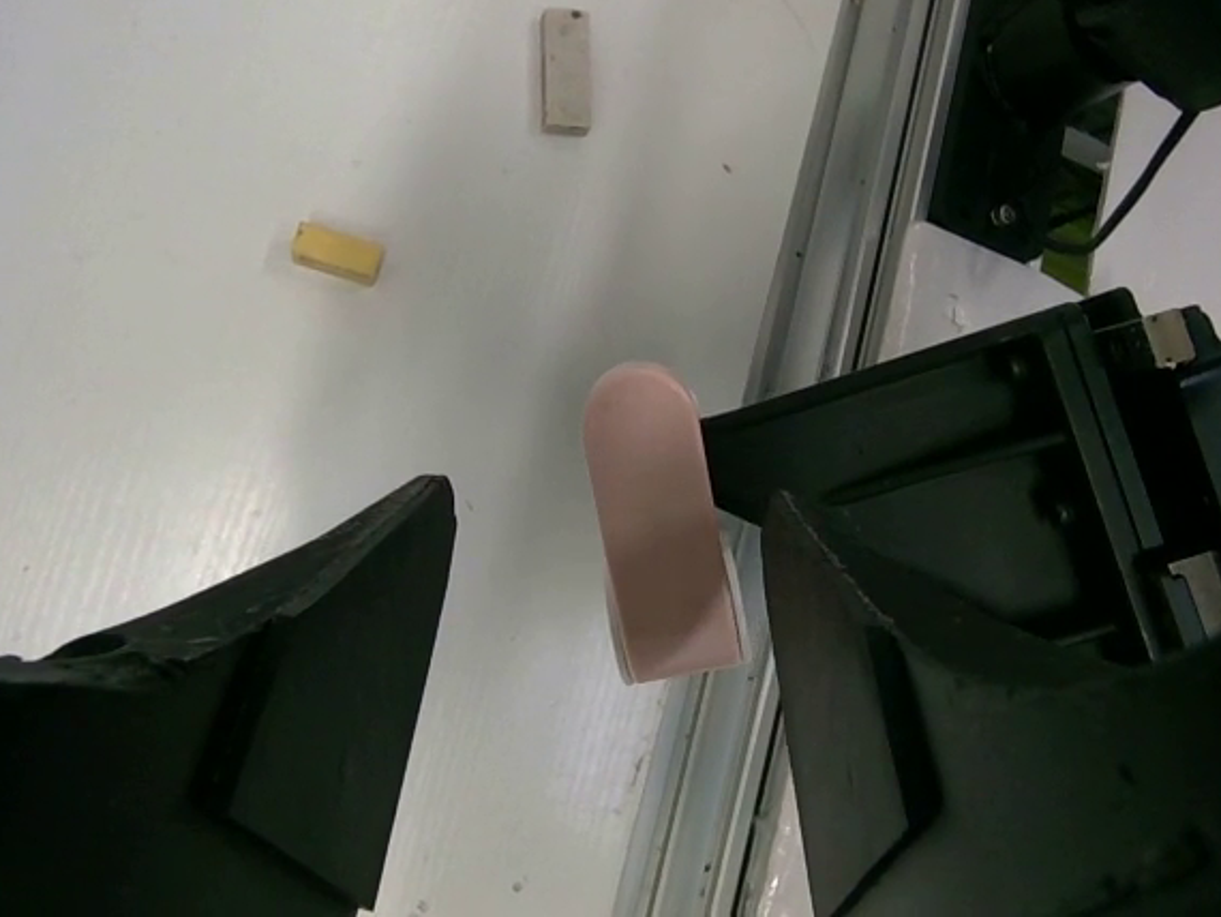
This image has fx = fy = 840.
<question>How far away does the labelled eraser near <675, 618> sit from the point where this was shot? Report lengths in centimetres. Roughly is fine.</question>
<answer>16cm</answer>
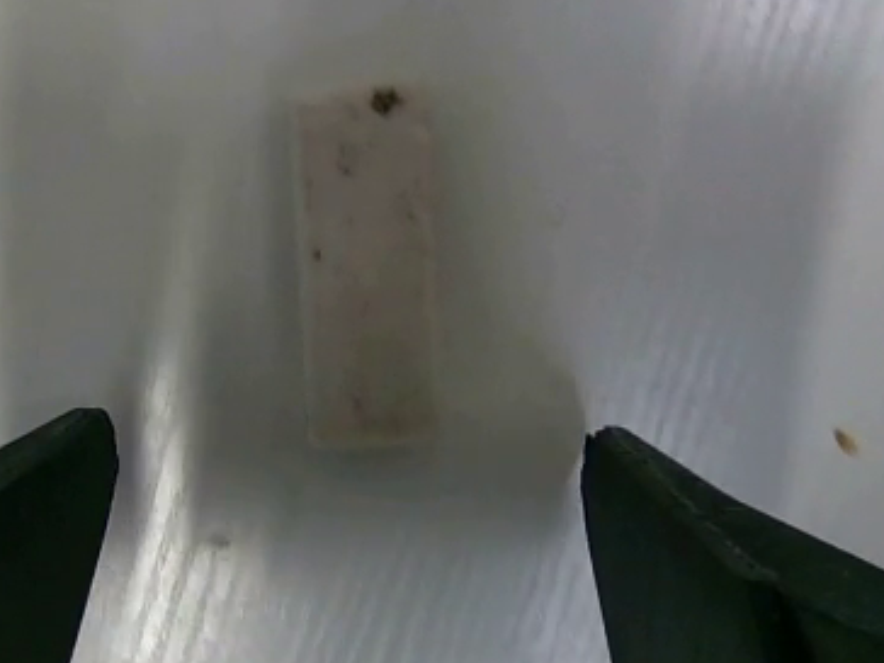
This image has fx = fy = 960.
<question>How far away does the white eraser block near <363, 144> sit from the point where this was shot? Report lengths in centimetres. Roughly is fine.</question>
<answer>14cm</answer>
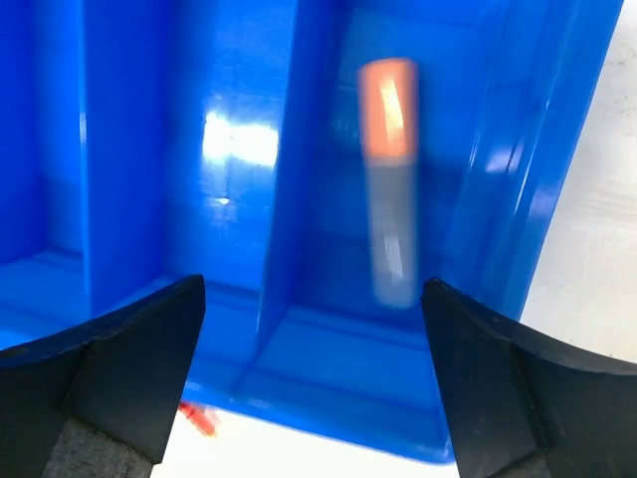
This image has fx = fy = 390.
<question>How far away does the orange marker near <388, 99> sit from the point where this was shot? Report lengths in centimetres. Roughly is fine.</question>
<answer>17cm</answer>
